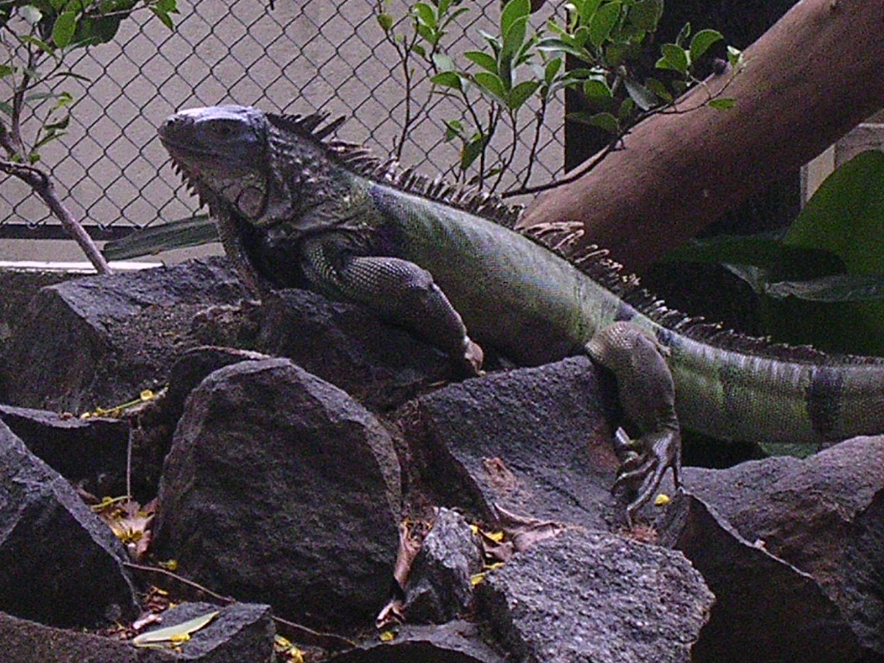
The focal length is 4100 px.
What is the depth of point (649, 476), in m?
3.232
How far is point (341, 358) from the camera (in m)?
3.697
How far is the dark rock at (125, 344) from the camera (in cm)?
380.0
